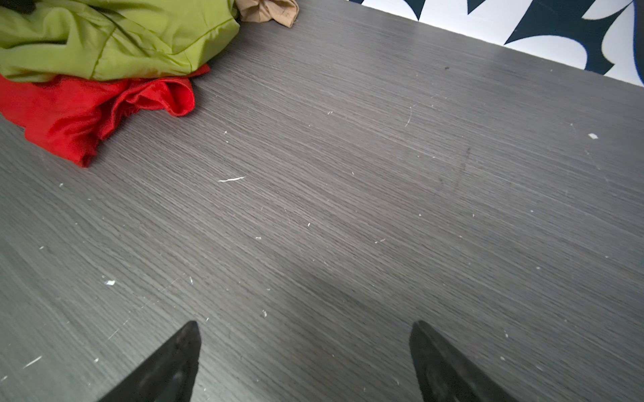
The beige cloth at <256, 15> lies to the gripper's left.
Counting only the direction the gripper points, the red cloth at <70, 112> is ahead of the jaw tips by 16.2 centimeters.
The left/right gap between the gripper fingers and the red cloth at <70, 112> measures 21.7 centimeters to the left.
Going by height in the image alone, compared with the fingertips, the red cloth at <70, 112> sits higher.
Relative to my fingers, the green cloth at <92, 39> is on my left.
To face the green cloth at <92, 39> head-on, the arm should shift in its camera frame up.
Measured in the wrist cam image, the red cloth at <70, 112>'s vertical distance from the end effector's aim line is 6.5 centimeters up.
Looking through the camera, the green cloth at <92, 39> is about 19.6 centimeters away.
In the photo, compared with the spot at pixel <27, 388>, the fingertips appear higher.
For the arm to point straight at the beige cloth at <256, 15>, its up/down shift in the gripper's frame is 16.7 centimeters up.
